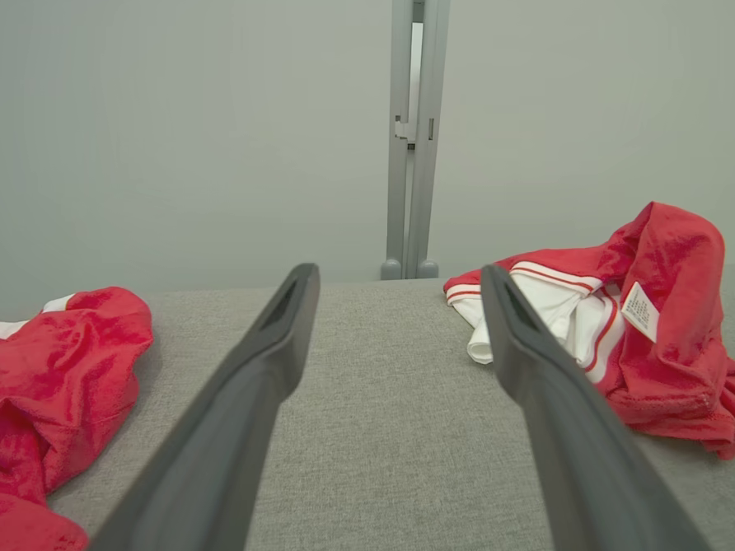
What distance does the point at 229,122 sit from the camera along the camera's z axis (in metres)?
0.614

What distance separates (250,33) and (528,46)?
42.2cm

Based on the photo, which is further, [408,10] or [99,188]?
[99,188]

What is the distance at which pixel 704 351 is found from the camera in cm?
23.9

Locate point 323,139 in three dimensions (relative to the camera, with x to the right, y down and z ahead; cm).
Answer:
(-7.0, -22.0, 64.4)

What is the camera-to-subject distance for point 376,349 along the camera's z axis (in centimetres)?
32.3

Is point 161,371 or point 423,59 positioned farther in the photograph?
point 423,59

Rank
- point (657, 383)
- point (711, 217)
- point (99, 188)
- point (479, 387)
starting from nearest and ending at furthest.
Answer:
point (657, 383)
point (479, 387)
point (99, 188)
point (711, 217)

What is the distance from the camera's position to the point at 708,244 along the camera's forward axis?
0.246 m

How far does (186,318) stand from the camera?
0.370 meters

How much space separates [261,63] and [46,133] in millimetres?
332

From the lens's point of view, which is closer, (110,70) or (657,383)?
(657,383)

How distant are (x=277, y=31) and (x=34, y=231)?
49.9cm

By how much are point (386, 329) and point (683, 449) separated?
8.56 inches

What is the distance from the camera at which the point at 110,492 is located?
0.220m

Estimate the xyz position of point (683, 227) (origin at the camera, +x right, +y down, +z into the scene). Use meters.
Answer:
(0.211, -0.032, 0.254)

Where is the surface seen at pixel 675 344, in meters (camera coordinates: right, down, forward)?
(0.187, 0.042, 0.235)

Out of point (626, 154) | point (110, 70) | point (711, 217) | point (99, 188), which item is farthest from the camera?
point (711, 217)

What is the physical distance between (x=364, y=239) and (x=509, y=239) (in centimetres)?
27.9

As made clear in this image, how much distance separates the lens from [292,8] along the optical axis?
0.553 m

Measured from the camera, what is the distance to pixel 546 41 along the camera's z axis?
1.967ft

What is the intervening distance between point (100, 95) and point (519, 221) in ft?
2.326

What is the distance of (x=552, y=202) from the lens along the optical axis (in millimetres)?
734
